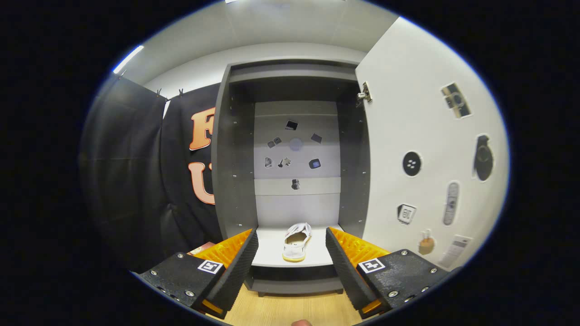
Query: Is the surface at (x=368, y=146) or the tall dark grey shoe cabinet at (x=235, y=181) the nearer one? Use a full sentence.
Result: Depth-wise, of the surface at (x=368, y=146) and the tall dark grey shoe cabinet at (x=235, y=181), the nearer is the surface at (x=368, y=146).
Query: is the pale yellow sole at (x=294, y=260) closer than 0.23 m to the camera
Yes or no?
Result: no
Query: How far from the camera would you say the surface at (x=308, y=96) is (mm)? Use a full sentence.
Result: The z-distance from the camera to the surface at (x=308, y=96) is 484 mm.
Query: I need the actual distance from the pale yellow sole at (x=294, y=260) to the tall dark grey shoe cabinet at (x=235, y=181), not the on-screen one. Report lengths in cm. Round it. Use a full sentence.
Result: The estimated distance from the tall dark grey shoe cabinet at (x=235, y=181) to the pale yellow sole at (x=294, y=260) is 28 cm.
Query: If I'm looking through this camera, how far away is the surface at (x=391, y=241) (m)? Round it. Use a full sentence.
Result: The z-distance from the camera to the surface at (x=391, y=241) is 0.19 m.
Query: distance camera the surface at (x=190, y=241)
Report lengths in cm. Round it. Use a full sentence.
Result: The range from the camera to the surface at (x=190, y=241) is 71 cm.
